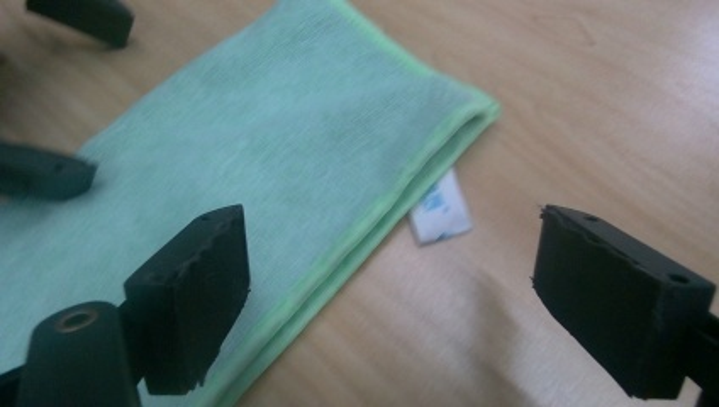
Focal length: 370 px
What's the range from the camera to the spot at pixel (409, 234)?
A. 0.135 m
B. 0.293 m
A.
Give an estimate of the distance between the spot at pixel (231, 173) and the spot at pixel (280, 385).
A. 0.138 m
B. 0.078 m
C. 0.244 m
B.
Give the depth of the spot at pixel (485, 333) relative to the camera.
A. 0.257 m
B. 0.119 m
B.
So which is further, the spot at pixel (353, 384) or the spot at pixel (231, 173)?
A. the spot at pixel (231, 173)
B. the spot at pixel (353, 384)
A.
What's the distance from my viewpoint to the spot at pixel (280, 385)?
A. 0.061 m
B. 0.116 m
B.
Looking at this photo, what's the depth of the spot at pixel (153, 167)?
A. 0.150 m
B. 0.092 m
A.
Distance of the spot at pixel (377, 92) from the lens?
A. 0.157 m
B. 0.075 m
A.
